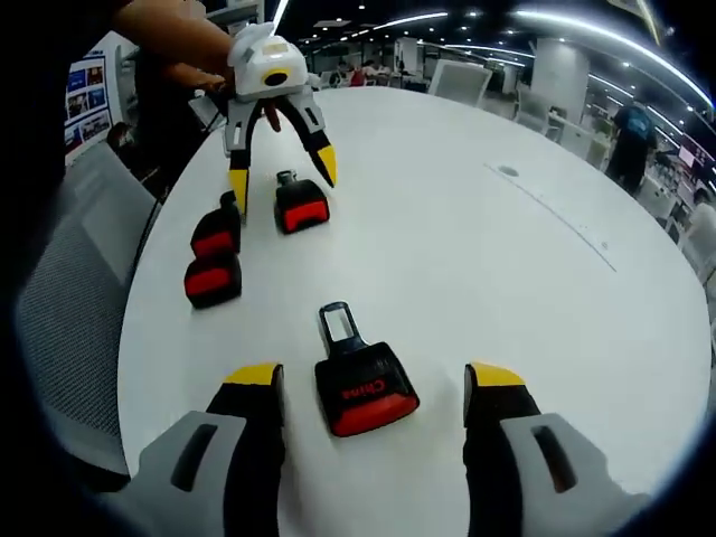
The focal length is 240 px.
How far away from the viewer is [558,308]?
6.17 inches

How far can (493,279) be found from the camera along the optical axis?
183 mm

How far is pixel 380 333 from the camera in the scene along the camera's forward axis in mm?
156

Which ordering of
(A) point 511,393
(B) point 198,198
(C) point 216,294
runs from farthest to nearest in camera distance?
(B) point 198,198, (C) point 216,294, (A) point 511,393

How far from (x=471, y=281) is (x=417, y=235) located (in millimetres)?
69

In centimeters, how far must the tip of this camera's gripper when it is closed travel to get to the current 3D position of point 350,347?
1.9

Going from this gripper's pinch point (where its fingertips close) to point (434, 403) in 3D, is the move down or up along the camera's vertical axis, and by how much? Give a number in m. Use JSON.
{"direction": "down", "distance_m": 0.022}

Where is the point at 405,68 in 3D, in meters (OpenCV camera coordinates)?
(0.779, -3.856, 3.459)

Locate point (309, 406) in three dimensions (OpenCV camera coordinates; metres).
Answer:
(-0.034, 0.086, 0.121)

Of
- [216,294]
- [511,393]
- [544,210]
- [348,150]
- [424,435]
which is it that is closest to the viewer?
[511,393]

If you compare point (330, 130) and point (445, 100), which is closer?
point (330, 130)

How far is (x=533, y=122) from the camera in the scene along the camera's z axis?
1.736 meters

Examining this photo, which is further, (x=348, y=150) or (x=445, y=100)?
(x=445, y=100)

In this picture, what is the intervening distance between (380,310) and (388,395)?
7.5 cm

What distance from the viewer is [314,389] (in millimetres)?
129

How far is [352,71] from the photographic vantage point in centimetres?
333.2

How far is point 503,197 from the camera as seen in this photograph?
0.909ft

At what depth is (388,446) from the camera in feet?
0.341

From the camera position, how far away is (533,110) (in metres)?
1.695

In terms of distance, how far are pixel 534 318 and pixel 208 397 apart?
0.254 metres

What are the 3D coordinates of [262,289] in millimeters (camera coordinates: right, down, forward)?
(-87, 21, 184)

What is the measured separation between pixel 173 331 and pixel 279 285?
0.112 metres

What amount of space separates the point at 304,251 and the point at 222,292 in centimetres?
8.5

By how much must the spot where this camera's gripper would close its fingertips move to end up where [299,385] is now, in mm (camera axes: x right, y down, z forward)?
(-46, 15, 6)

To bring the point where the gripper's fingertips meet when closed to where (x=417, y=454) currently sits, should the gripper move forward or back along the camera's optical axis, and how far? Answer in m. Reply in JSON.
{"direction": "back", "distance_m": 0.027}

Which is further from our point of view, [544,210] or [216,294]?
[544,210]

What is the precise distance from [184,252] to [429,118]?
0.695m
